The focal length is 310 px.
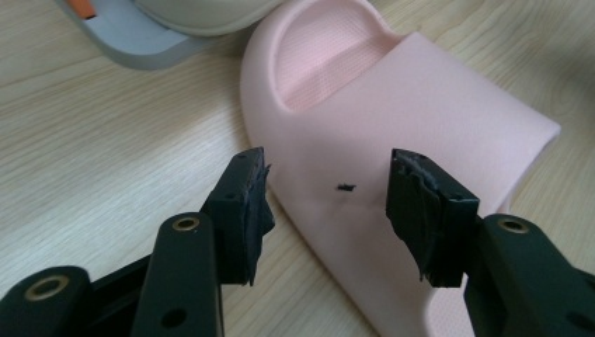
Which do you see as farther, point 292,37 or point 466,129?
point 292,37

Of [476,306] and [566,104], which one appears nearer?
[476,306]

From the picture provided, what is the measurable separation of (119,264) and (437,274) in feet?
0.39

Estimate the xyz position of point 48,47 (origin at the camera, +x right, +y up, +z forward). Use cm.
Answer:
(-11.7, 5.7, 14.2)

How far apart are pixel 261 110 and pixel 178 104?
4.8 centimetres

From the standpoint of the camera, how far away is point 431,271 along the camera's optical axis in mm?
77

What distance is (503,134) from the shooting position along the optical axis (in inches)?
4.40

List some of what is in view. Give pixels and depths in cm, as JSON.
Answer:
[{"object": "pink slipper", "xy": [392, 132], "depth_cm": 12.0}]

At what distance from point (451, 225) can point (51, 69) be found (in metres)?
0.17

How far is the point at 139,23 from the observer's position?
0.492ft

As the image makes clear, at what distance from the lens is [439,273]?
77 millimetres

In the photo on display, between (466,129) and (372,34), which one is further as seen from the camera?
(372,34)

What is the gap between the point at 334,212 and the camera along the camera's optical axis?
12.7 cm

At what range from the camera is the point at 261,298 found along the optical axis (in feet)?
0.46

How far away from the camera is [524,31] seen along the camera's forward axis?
285mm

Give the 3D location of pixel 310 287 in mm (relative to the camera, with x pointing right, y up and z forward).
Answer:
(6, -57, 148)

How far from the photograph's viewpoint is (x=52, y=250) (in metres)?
0.12

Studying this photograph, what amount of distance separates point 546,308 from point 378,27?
15.7 centimetres
